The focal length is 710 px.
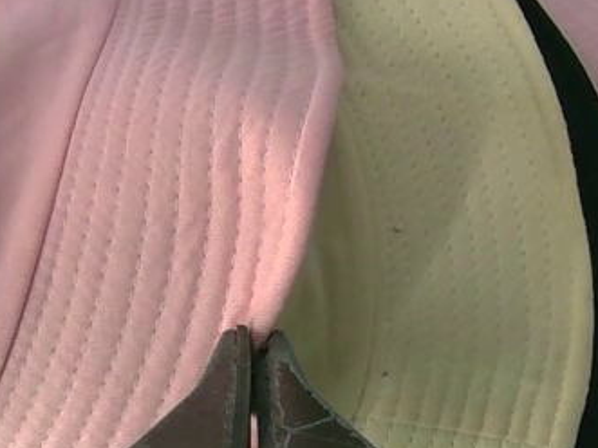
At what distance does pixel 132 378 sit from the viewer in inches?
6.10

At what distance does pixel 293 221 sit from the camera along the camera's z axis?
0.149m

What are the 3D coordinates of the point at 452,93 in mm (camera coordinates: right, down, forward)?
(41, -35, 193)

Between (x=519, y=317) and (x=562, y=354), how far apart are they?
0.58 inches

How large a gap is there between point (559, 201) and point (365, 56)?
2.55 inches

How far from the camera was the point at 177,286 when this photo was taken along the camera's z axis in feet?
0.517

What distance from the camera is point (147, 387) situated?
0.154 metres

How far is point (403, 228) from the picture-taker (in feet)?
0.612

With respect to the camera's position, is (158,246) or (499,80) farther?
(499,80)

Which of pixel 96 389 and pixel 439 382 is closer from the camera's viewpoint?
pixel 96 389

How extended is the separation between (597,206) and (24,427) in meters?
0.156

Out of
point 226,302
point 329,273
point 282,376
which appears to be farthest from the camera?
point 329,273

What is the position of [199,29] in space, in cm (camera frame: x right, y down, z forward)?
(-2.6, -5.1, 18.8)

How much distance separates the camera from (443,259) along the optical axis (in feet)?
0.608

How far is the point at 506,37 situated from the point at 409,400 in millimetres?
99

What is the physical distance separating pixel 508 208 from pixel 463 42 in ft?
0.153

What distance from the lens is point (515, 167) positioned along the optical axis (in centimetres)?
18.6

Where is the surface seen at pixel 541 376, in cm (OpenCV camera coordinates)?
(6.3, 4.0, 18.3)

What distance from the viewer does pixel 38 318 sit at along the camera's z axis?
16.5 cm

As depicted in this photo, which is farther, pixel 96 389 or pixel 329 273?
pixel 329 273

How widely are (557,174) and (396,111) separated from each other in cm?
4.4

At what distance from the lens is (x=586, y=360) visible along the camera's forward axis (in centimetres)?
18.2

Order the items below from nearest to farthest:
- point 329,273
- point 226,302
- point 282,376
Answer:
point 282,376, point 226,302, point 329,273
